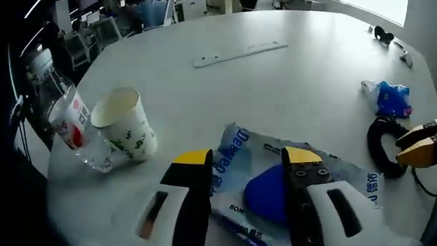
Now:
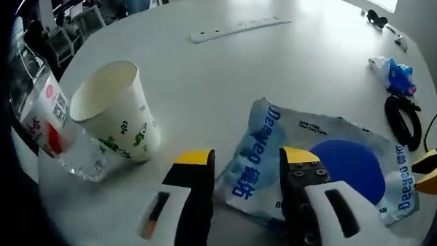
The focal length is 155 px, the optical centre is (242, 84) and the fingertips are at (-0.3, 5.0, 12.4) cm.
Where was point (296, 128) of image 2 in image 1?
[260, 149]
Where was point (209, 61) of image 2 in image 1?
[205, 86]
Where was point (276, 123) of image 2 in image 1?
[244, 143]
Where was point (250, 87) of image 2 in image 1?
[241, 110]
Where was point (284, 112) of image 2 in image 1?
[252, 135]
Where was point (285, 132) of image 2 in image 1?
[250, 151]
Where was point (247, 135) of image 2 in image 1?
[217, 150]
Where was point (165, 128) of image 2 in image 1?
[162, 138]
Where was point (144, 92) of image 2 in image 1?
[145, 111]
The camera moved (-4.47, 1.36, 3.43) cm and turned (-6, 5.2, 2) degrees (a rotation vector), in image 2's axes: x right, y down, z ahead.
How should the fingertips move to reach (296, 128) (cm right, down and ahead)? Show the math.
Same point in image 1: (260, 149)
Lens distortion: small
With the camera's turn undone = (260, 149) rotated by (6, -5.2, -2) degrees = (247, 130)
Disparity in x = 247 - 296 = -49 px
Pixels from centre = 247 - 242 = 5 px
Depth = (focal length * move right - pixels from centre * move ahead) / disparity = (155 * (-4.47) - 5 * 3.43) / (-49) = (-692.85 - 17.15) / (-49) = -710 / (-49) = 14.5 cm
Right of the camera ~ 5.5 cm
Down from the camera ~ 4.4 cm
From the fingertips = (right, down, depth) - fingertips = (5.5, 4.4, 14.5) - (-0.3, 5.0, 12.4) = (5.8, -0.6, 2.1) cm
Between the fingers? no
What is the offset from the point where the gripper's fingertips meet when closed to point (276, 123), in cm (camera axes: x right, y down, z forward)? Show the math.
Same point in image 1: (244, 143)
Lens distortion: small
With the camera's turn undone = (244, 143) rotated by (6, -5.2, -2) degrees = (232, 125)
Disparity in x = 232 - 276 = -44 px
Pixels from centre = 232 - 242 = -10 px
Depth = (focal length * move right - pixels from centre * move ahead) / disparity = (155 * (-4.47) - (-10) * 3.43) / (-44) = (-692.85 - (-34.3)) / (-44) = -658.55 / (-44) = 15.0 cm
Right of the camera ~ 3.5 cm
Down from the camera ~ 3.8 cm
From the fingertips = (right, down, depth) - fingertips = (3.5, 3.8, 15.0) - (-0.3, 5.0, 12.4) = (3.8, -1.2, 2.6) cm
Between the fingers? no
